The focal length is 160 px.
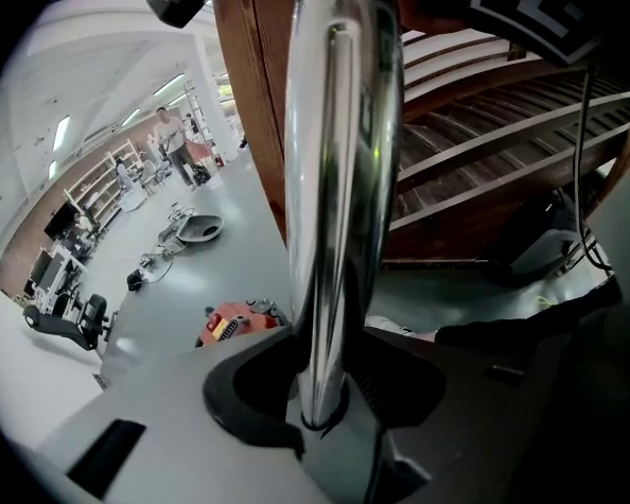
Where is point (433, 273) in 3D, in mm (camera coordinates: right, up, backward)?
(735, -137, -857)

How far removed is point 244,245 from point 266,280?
396 mm

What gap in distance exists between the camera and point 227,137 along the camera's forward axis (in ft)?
7.358

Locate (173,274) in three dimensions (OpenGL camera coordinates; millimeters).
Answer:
(-1217, -198, -1129)

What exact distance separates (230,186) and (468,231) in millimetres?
2432

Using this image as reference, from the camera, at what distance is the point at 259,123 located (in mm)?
282

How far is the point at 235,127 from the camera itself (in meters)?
2.548

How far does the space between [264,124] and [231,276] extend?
0.995m

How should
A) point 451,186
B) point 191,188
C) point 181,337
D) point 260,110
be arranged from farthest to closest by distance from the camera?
1. point 191,188
2. point 181,337
3. point 451,186
4. point 260,110

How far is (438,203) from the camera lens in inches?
23.23

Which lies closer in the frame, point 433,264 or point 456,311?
point 456,311

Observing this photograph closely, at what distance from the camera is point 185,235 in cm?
124.7

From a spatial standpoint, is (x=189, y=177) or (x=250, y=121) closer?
(x=250, y=121)

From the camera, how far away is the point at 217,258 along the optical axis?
1162 millimetres

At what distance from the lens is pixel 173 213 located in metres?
1.820

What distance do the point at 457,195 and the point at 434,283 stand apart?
53.4 cm

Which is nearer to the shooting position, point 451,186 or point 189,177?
point 451,186

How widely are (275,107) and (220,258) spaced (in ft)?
3.834

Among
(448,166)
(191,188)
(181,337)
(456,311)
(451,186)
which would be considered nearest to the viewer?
(448,166)

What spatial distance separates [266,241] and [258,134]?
0.947m

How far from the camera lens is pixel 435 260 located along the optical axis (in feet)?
2.704

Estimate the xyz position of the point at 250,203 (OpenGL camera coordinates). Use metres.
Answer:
(-0.665, 0.501, -1.559)

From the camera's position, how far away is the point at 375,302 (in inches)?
32.66
